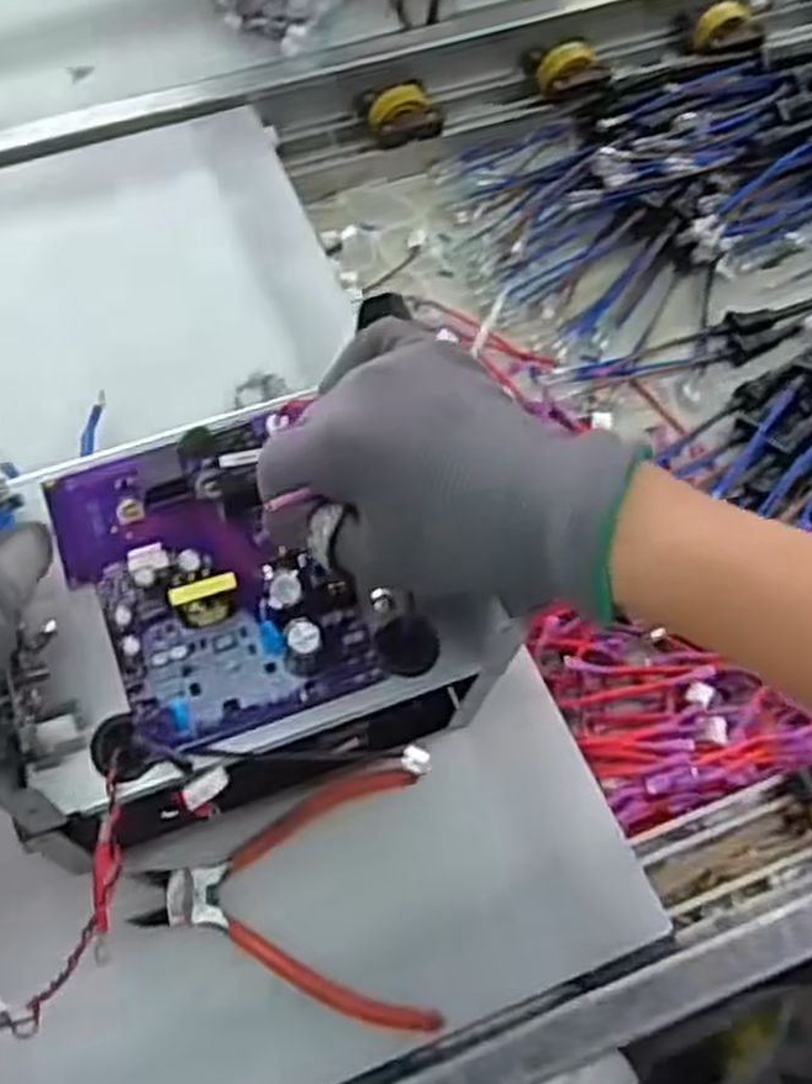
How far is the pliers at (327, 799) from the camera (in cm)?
48.0
